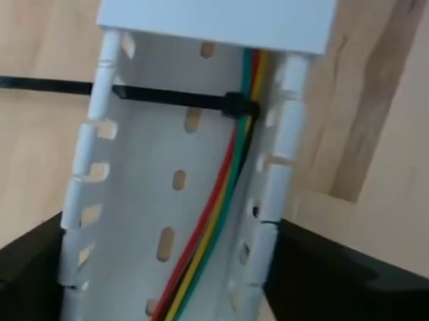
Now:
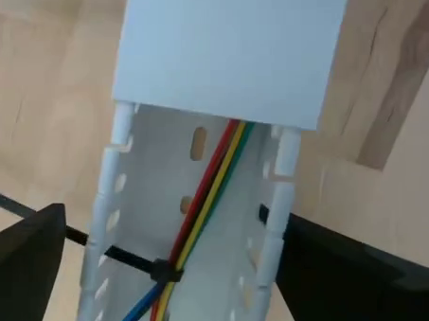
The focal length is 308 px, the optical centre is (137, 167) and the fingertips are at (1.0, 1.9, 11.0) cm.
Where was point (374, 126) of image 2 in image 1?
[345, 156]
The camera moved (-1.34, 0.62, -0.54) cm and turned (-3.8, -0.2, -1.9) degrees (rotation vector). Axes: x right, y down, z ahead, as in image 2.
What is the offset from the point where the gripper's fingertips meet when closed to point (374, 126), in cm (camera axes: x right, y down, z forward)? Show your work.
Match in image 1: (345, 156)
Lens distortion: small
Corrected for the turn = (345, 156) rotated by (3.8, 0.2, 1.9) degrees = (348, 142)
Shift in x = 348 - 374 = -26 px
Pixels from centre = 348 - 137 = 211 px
Depth = (focal length * move right - pixels from centre * move ahead) / shift = (308 * (-1.34) - 211 * (-0.54)) / (-26) = (-412.72 - (-113.94)) / (-26) = -298.78 / (-26) = 11.5 cm
Right of the camera: about 9.0 cm
Down from the camera: about -1.6 cm
From the fingertips = (right, down, depth) - fingertips = (9.0, -1.6, 11.5) - (1.0, 1.9, 11.0) = (8.0, -3.5, 0.5) cm
If I closed now, would that point be between the fingertips? no
